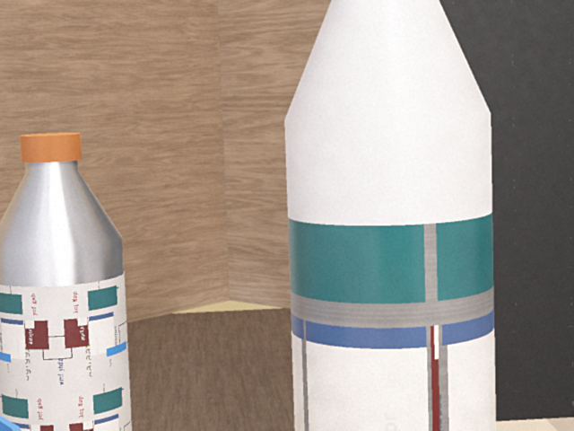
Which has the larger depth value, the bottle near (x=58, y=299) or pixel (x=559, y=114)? Pixel (x=559, y=114).
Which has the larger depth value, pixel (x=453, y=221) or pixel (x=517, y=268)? Pixel (x=517, y=268).
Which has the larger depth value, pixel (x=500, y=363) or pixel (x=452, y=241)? Pixel (x=500, y=363).
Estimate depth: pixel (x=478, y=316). 45.1 cm.
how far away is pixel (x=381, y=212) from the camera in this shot 43.4 cm.
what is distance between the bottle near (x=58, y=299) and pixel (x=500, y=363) 98.8 cm.
